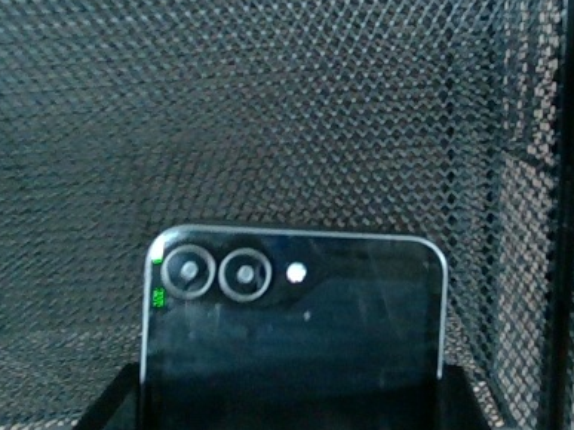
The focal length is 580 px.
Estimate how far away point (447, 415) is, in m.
0.133
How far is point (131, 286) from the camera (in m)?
0.282
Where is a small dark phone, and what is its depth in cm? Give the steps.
Position in the image: (291, 347)
Edges: (141, 377), (435, 388)
Span in the image = √((435 - 141)² + (388 - 377)²) = 294 px
True span ≈ 7.0 cm
Depth = focal length × true span / span in the image = 580 × 7.0 / 294 = 13.8 cm
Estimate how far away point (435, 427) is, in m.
0.140
